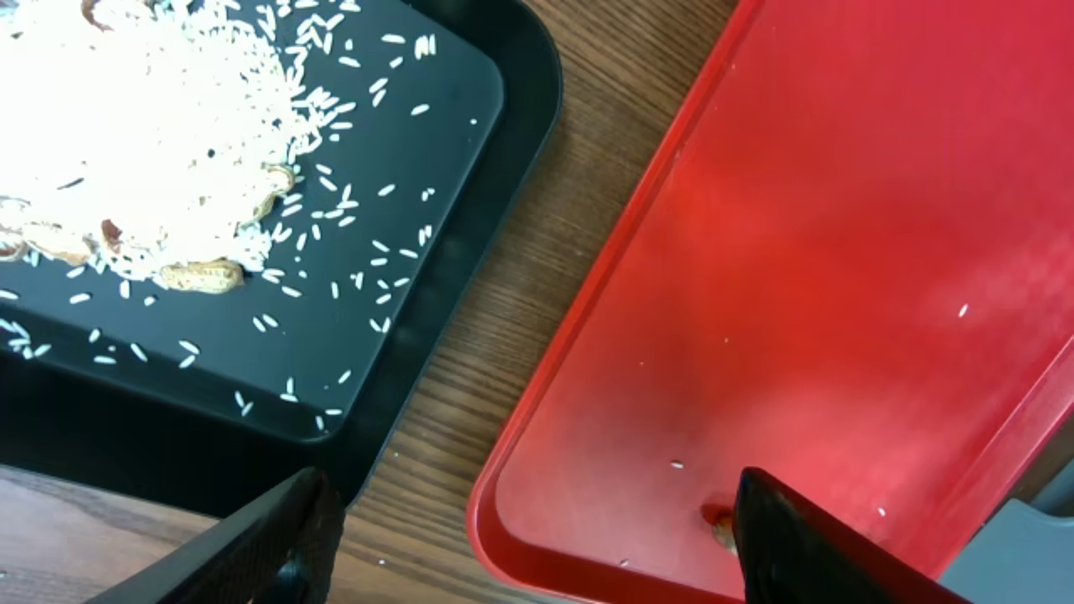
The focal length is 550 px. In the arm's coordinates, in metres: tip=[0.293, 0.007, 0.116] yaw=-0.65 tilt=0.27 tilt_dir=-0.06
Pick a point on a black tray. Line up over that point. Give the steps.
Black tray: at (88, 433)
Spot straight below the gripper: (462, 291)
Error right in the picture ≈ -0.126 m
Error up in the picture ≈ -0.034 m
Picture right, in the arm's axes = (cos(yaw), sin(yaw)) = (cos(-0.65), sin(-0.65)) = (0.796, -0.605)
Picture up, in the arm's axes = (-sin(yaw), cos(yaw)) = (0.605, 0.796)
Move = error right · picture right + error up · picture up = -0.126 · (0.796, -0.605) + (-0.034) · (0.605, 0.796) = (-0.121, 0.049) m
Goal = tip + move = (0.293, 0.007) + (-0.121, 0.049) = (0.172, 0.056) m
Distance to move = √((-0.121)² + 0.049²) = 0.131 m
Lined up before moving (within 0.02 m)? 0.131 ≥ 0.02, so no
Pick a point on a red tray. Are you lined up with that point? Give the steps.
Red tray: at (818, 328)
Spot straight below the gripper: (462, 291)
Error right in the picture ≈ 0.168 m
Error up in the picture ≈ -0.027 m
Picture right, in the arm's axes = (cos(yaw), sin(yaw)) = (cos(-0.65), sin(-0.65)) = (0.796, -0.605)
Picture up, in the arm's axes = (-sin(yaw), cos(yaw)) = (0.605, 0.796)
Move = error right · picture right + error up · picture up = 0.168 · (0.796, -0.605) + (-0.027) · (0.605, 0.796) = (0.117, -0.123) m
Goal = tip + move = (0.293, 0.007) + (0.117, -0.123) = (0.410, -0.116) m
Distance to move = √(0.117² + (-0.123)²) = 0.170 m
Lined up (within 0.02 m)? 0.170 ≥ 0.02, so no
